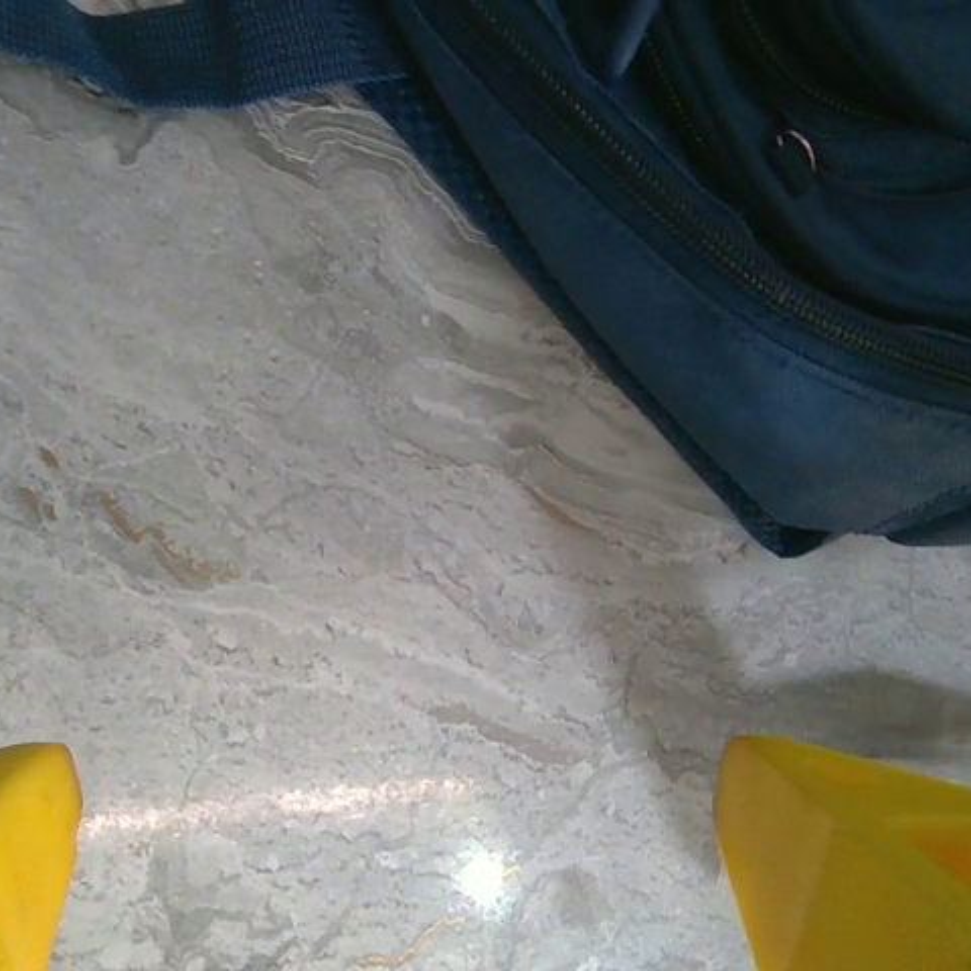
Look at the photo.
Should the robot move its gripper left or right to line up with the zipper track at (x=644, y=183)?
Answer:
Right
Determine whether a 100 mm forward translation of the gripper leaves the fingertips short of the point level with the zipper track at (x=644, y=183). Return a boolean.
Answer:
False
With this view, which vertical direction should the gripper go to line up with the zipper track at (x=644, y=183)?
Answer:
Up
